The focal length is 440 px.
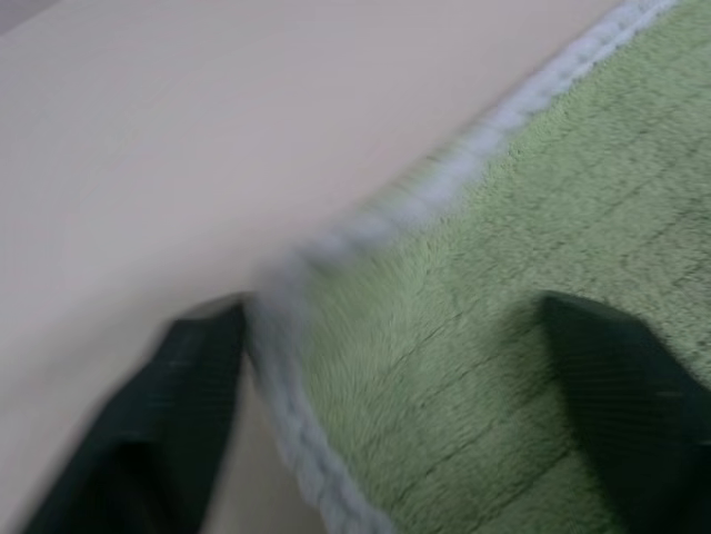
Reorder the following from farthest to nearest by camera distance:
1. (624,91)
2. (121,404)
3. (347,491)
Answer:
(624,91), (347,491), (121,404)

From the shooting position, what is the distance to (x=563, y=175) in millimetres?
111

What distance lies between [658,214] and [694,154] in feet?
0.064

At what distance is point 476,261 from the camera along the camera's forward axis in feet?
0.339

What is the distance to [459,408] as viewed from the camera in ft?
0.295

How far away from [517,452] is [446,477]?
0.048ft

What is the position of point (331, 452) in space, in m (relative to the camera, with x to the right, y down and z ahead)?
(-0.005, 0.036, 0.087)

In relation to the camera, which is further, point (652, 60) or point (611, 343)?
point (652, 60)

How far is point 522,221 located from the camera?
0.355 feet

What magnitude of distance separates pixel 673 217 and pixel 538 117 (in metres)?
0.042

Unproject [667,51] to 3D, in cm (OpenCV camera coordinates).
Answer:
(8.6, -6.0, 12.0)

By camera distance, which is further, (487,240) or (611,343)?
(487,240)

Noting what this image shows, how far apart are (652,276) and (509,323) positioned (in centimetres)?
3.4

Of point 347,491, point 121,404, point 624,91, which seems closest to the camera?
point 121,404

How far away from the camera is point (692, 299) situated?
0.305ft

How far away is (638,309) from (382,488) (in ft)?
0.218

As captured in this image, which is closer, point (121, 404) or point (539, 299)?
point (121, 404)

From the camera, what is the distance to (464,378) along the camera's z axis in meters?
0.093

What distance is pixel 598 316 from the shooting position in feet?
0.251

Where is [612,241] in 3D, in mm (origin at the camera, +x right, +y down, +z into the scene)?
(60, -6, 102)

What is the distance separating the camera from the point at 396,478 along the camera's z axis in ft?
0.278

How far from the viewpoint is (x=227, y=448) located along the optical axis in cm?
7.5
